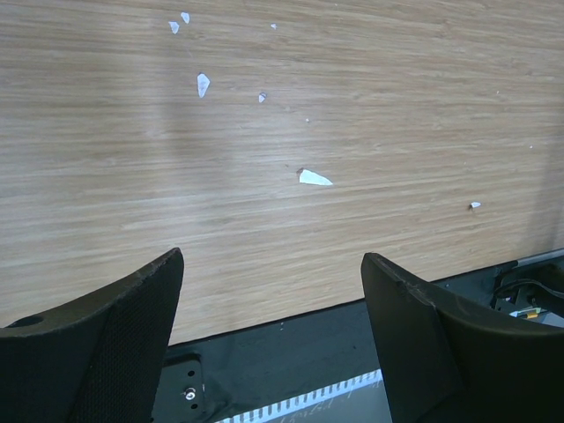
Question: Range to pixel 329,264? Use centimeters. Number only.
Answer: 35.6

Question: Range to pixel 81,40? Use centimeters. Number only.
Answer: 21.8

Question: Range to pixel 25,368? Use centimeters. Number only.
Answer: 5.5

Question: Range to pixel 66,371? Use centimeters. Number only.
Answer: 6.5

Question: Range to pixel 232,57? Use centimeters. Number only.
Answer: 25.7

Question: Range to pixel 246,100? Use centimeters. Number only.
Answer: 27.1

